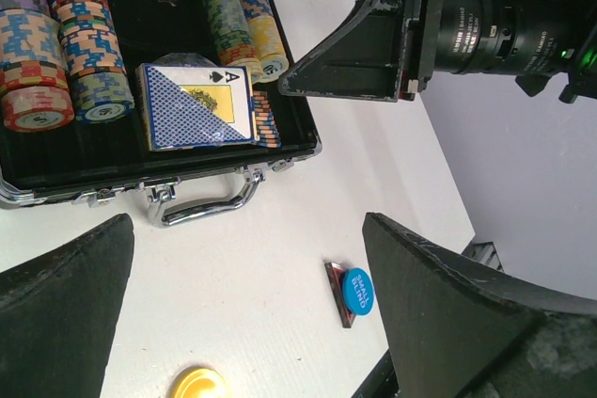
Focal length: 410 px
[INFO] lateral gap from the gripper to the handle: 6.7 centimetres left
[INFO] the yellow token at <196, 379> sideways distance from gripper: 4.0 centimetres left
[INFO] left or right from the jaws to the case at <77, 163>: left
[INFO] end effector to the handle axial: 9.0 centimetres
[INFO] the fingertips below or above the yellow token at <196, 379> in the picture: above
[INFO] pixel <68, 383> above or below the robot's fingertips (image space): below
